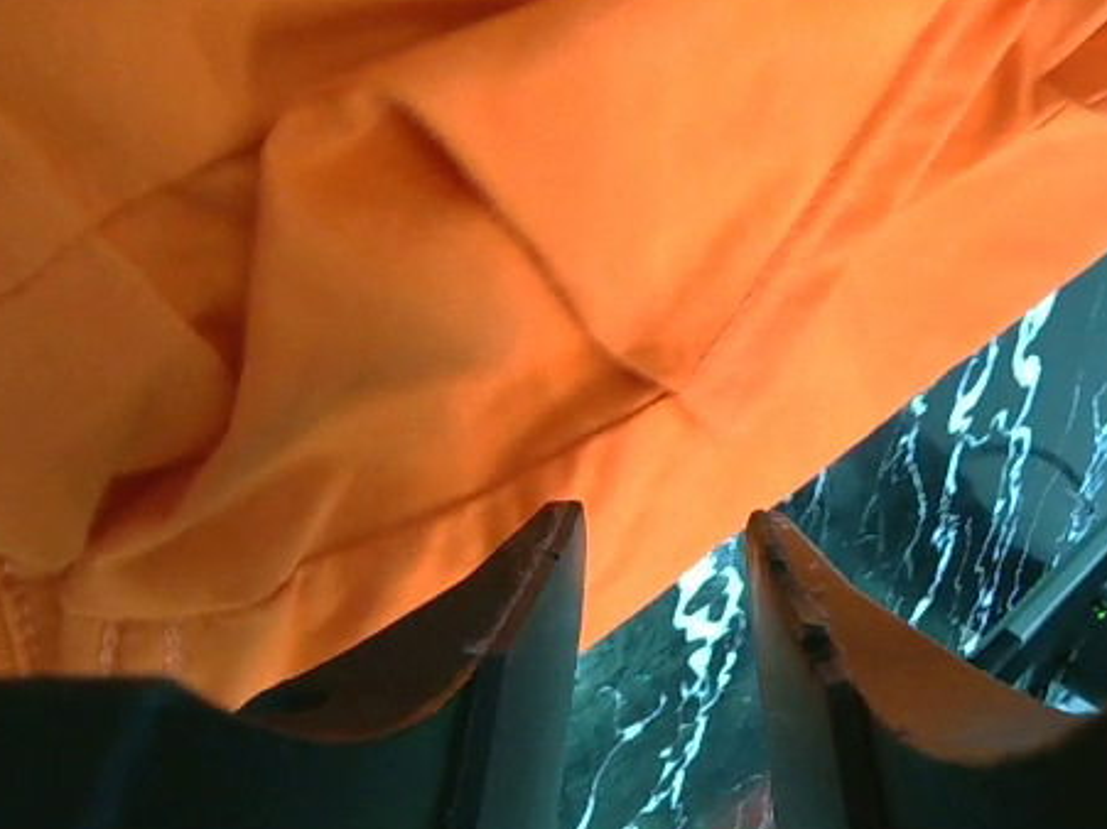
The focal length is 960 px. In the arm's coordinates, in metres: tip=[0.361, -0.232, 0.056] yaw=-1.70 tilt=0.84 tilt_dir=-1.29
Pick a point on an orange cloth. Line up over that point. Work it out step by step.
Orange cloth: pixel (386, 180)
Spot straight below the gripper: (554, 456)
Gap right in the image: about -0.027 m
Gap up in the image: about 0.057 m
Image right, in the arm's axes = (cos(yaw), sin(yaw)) = (cos(-1.70), sin(-1.70)) = (-0.129, -0.992)
Image up, in the arm's axes = (-sin(yaw), cos(yaw)) = (0.992, -0.129)
Move = gap right * image right + gap up * image up = -0.027 * (-0.129, -0.992) + 0.057 * (0.992, -0.129) = (0.060, 0.019) m
Goal = tip + move = (0.361, -0.232) + (0.060, 0.019) = (0.421, -0.213) m
Distance to move = sqrt(0.060^2 + 0.019^2) = 0.063 m
Lined up to begin with (within 0.02 m)? 0.063 >= 0.02, so no
